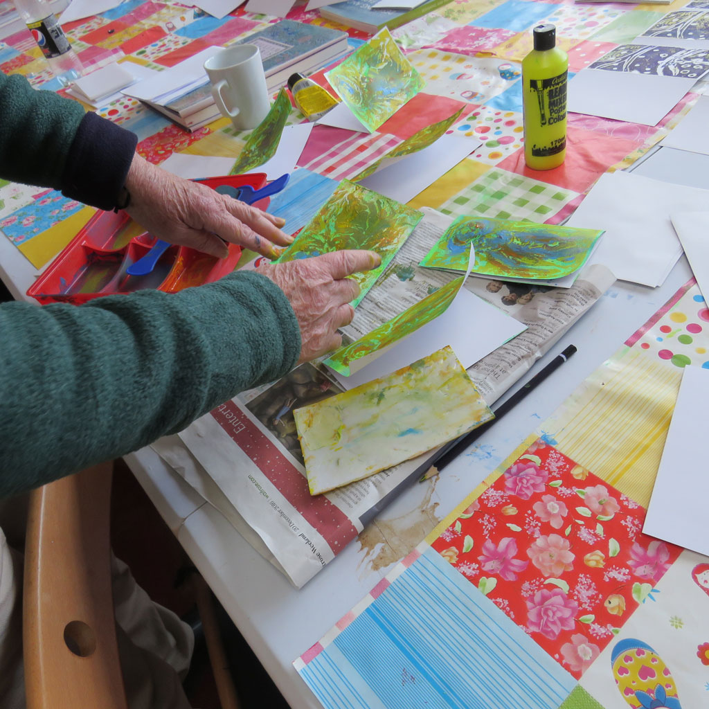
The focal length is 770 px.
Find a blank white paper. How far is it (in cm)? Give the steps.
Pixel: (442, 331)
Edge pixels: (336, 379), (508, 315)
Size in the image = √((508 − 336)² + (379 − 315)²) = 184 px
Real size ≈ 17.6 cm
Distance from the camera = focal length × real size ÷ size in the image = 770 × 17.6 ÷ 184 = 73.7 cm
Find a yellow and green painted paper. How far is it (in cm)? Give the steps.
Pixel: (388, 420)
Edge pixels: (303, 457), (473, 385)
Size in the image = √((473 − 303)² + (457 − 385)²) = 185 px
Real size ≈ 16.5 cm
Distance from the camera = focal length × real size ÷ size in the image = 770 × 16.5 ÷ 185 = 68.7 cm
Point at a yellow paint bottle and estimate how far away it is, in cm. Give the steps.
Pixel: (544, 100)
Edge pixels: (544, 25), (544, 169)
Size in the image = 169 − 25 = 144 px
Real size ≈ 16.1 cm
Distance from the camera = focal length × real size ÷ size in the image = 770 × 16.1 ÷ 144 = 86.1 cm
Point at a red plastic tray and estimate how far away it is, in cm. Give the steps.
Pixel: (127, 246)
Edge pixels: (27, 291), (267, 206)
Size in the image = √((267 − 27)² + (291 − 206)²) = 255 px
Real size ≈ 30.7 cm
Distance from the camera = focal length × real size ÷ size in the image = 770 × 30.7 ÷ 255 = 92.7 cm
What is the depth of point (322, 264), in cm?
76.1
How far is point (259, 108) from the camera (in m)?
1.14
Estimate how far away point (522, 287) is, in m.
0.77
